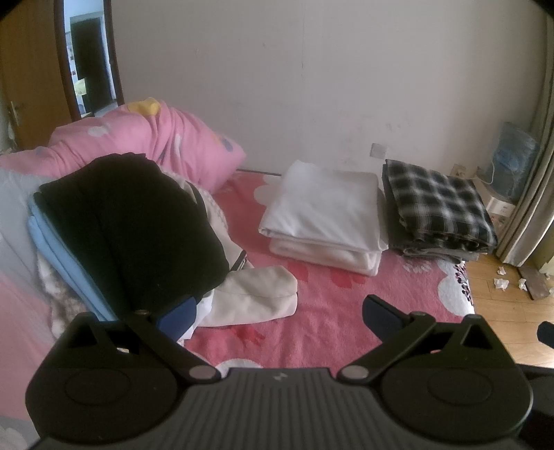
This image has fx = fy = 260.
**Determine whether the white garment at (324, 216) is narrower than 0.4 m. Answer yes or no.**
yes

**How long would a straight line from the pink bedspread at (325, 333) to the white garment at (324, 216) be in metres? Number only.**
0.235

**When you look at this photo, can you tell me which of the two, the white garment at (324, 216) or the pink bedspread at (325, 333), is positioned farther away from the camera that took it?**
white garment

